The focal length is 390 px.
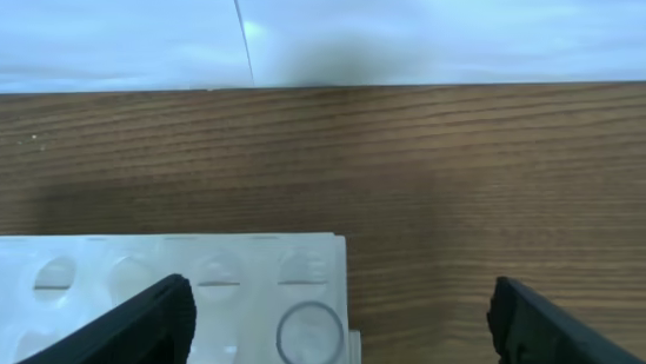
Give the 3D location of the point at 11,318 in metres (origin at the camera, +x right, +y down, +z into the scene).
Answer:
(-0.105, 0.046, 0.134)

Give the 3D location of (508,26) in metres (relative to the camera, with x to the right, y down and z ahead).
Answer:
(0.122, -0.102, 0.244)

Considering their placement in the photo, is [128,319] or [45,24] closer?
[128,319]

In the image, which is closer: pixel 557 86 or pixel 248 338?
pixel 248 338

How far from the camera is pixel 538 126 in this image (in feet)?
0.90

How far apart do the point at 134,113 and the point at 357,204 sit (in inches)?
6.72

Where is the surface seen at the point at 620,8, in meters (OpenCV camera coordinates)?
(0.190, -0.110, 0.233)

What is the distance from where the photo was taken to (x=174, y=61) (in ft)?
0.86

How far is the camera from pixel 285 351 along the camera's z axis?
0.428 ft

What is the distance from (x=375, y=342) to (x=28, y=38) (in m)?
0.28

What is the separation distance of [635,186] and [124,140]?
1.163 ft

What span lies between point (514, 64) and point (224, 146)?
0.22m

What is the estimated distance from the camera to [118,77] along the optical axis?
0.28 meters

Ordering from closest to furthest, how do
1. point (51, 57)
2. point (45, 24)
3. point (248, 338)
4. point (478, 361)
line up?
point (248, 338)
point (478, 361)
point (45, 24)
point (51, 57)

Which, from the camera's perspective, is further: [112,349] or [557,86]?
[557,86]

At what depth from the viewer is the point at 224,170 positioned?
0.846 ft

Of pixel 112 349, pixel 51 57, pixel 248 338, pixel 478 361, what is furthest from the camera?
pixel 51 57

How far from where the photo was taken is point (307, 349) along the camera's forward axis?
0.13 meters

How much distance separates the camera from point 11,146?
26.9 centimetres

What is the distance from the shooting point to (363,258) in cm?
23.4

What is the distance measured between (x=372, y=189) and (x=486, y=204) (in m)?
0.08

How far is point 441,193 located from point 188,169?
16.8cm

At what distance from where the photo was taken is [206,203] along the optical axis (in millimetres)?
248
